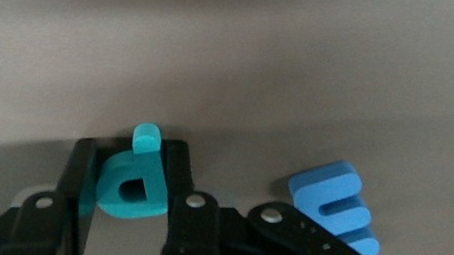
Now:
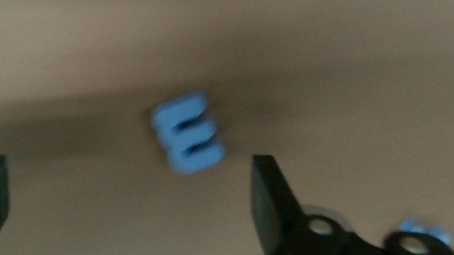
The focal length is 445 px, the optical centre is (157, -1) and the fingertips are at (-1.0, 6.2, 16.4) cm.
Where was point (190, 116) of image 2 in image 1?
[344, 195]
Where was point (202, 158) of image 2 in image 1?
[363, 246]
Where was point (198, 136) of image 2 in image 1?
[354, 220]
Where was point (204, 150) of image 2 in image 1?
[360, 237]
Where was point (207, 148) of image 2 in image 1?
[364, 235]
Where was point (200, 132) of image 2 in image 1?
[356, 214]
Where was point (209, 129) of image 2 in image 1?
[366, 212]
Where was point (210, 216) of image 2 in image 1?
out of view
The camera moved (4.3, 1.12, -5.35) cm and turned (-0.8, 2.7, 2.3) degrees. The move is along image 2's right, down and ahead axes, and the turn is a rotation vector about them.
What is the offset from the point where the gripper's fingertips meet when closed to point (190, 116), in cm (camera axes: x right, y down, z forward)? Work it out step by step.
Match in image 1: (344, 195)
Lens distortion: small
With the camera's turn undone = (344, 195) rotated by (0.8, -2.7, -2.3) degrees = (326, 177)
Parallax in x = 326 - 190 = 136 px
Pixels from centre = 326 - 157 = 169 px
Depth = (focal length × move right - pixels from centre × move ahead) / parallax = (445 × 4.3 - 169 × (-5.35)) / 136 = (1913.5 - (-904.15)) / 136 = 2817.65 / 136 = 20.7 cm
Right of the camera = (x - centre x) × depth / focal length = (190 - 157) × 20.7 / 445 = 1.5 cm
Down from the camera = (y - centre y) × depth / focal length = (116 - (-1)) × 20.7 / 445 = 5.4 cm
Offset = (right, down, depth) - fingertips = (1.5, 5.4, 20.7) - (-1.0, 6.2, 16.4) = (2.5, -0.8, 4.3) cm
Between the fingers? no
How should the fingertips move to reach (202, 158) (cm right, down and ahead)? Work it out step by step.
Match in image 1: (363, 246)
Lens distortion: small
With the camera's turn undone = (363, 246) rotated by (0.8, -2.7, -2.3) degrees = (346, 225)
Parallax in x = 346 - 202 = 144 px
Pixels from centre = 346 - 157 = 189 px
Depth = (focal length × move right - pixels from centre × move ahead) / parallax = (445 × 4.3 - 189 × (-5.35)) / 144 = (1913.5 - (-1011.15)) / 144 = 2924.65 / 144 = 20.3 cm
Right of the camera = (x - centre x) × depth / focal length = (202 - 157) × 20.3 / 445 = 2.1 cm
Down from the camera = (y - centre y) × depth / focal length = (158 - (-1)) × 20.3 / 445 = 7.3 cm
Offset = (right, down, depth) - fingertips = (2.1, 7.3, 20.3) - (-1.0, 6.2, 16.4) = (3.1, 1.1, 3.9) cm
Between the fingers? no
